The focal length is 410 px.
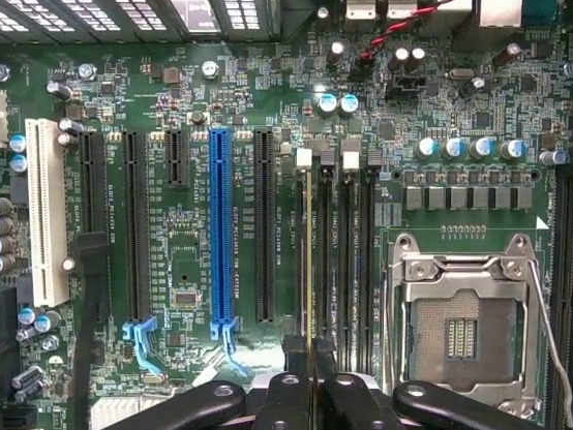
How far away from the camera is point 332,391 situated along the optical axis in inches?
4.10

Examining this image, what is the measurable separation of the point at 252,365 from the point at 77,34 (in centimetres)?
17.6

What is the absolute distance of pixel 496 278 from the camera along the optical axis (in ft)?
0.637

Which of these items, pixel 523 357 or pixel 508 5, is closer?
pixel 508 5

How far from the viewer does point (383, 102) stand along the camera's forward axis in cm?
19.4

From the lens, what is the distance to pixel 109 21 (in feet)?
0.567

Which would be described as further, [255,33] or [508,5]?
[255,33]

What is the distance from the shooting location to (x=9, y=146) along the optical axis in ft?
0.648

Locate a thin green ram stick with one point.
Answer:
(308,253)

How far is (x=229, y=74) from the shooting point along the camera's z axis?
195mm

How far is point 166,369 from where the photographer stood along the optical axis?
20.1cm

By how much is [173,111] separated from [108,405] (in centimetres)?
14.6

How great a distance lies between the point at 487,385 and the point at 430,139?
0.122m

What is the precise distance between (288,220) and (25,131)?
13.4 cm

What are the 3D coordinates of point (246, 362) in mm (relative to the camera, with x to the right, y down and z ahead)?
(-20, 73, 200)

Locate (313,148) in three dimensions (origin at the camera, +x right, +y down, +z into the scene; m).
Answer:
(0.013, -0.031, 0.188)

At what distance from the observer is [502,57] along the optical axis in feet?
0.612
